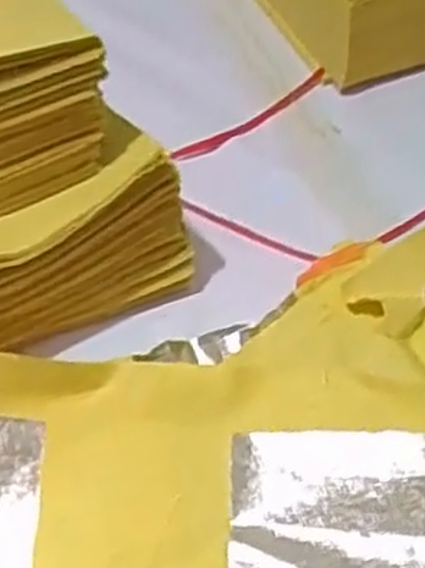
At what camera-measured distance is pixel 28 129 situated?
1.568ft

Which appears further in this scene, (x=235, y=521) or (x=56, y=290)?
(x=56, y=290)

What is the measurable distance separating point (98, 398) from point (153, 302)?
0.292 feet

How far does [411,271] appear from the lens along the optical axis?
0.533 m

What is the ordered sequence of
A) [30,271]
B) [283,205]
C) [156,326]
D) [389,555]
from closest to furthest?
[389,555]
[30,271]
[156,326]
[283,205]

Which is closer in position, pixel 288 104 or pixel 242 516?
pixel 242 516

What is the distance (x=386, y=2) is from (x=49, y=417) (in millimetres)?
354

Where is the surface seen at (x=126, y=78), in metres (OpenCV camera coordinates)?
(-0.066, -0.156, 0.751)

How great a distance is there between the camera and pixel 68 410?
1.602 feet

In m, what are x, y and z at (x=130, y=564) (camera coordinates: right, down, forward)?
(-0.038, 0.132, 0.448)

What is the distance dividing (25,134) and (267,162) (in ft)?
0.741

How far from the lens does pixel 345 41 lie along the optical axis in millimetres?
652

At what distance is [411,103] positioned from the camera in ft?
2.278

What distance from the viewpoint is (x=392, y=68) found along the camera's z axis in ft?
2.273

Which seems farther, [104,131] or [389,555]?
[104,131]

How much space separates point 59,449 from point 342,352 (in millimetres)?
154

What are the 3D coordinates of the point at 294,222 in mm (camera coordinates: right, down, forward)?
(57, -42, 684)

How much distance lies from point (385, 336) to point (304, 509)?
4.22 inches

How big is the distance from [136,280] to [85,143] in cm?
8.7

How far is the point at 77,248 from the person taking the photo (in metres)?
0.506

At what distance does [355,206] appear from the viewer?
0.684 m

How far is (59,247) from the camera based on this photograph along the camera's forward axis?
498 millimetres

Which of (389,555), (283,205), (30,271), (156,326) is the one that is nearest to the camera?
(389,555)
